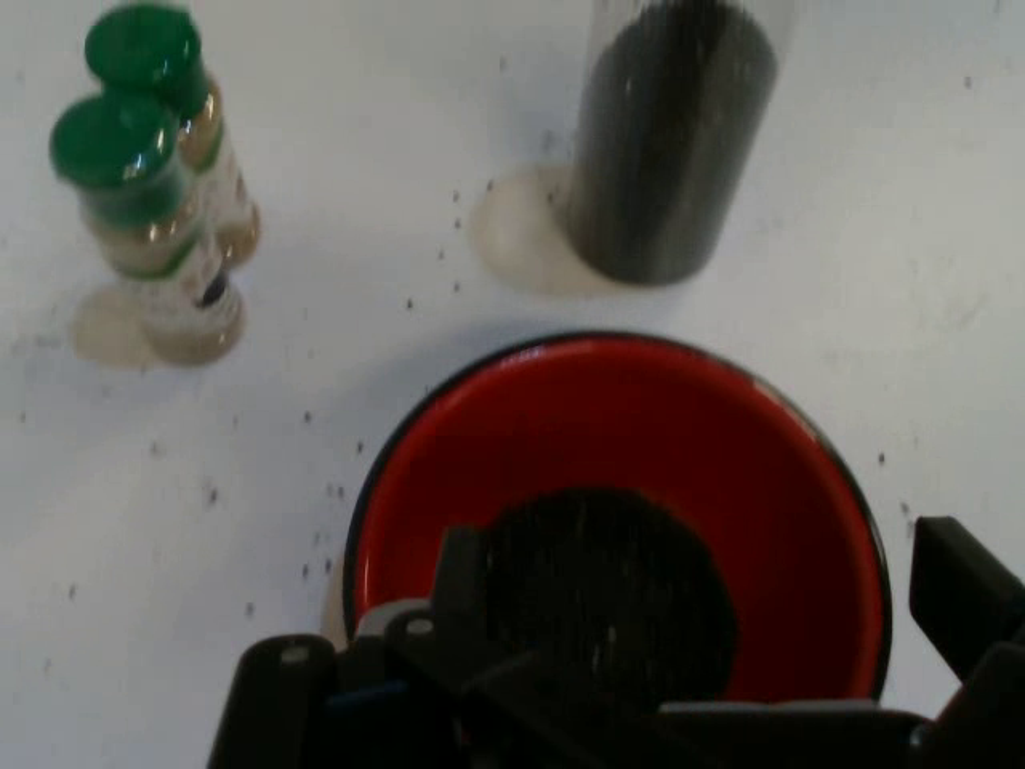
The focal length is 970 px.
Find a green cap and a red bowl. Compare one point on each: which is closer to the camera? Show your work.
Green cap: at (112, 140), depth: about 29.5 cm
Red bowl: at (657, 417), depth: about 33.1 cm
Depths: 29.5 < 33.1
Closer: green cap
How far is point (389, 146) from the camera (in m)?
0.43
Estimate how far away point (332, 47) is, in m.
0.46
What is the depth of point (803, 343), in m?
0.39
